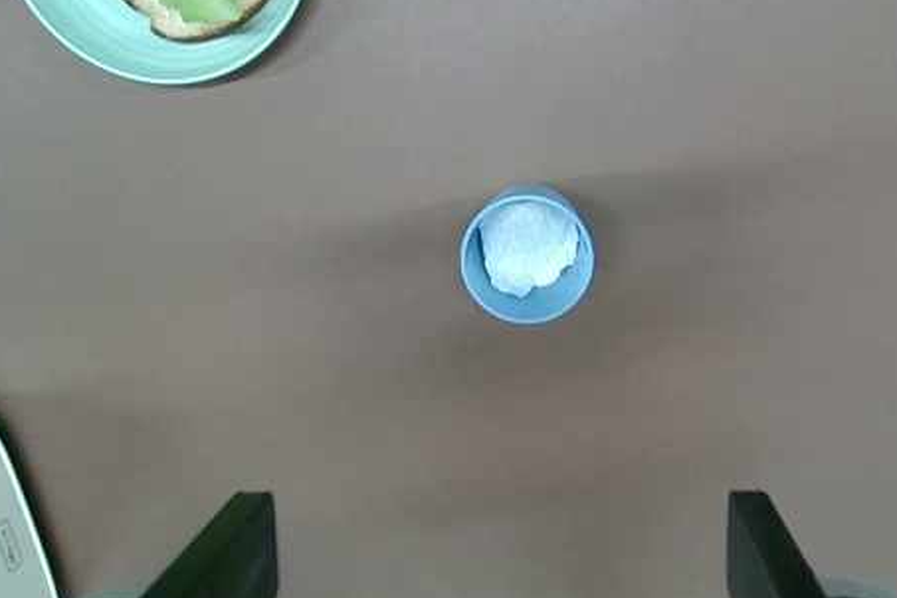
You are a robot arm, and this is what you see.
Is the greyer blue cup seen at (553, 299) positioned less than 80 cm from the arm's fingertips? True or false?
True
